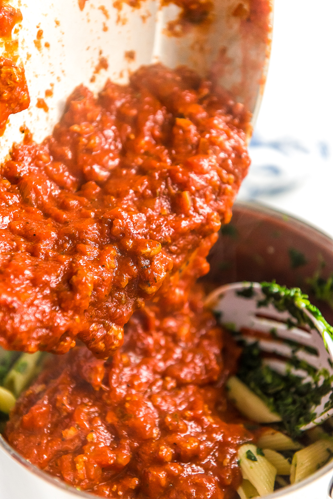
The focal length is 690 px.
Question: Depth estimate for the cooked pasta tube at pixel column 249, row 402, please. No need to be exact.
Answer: It's 44 centimeters away.

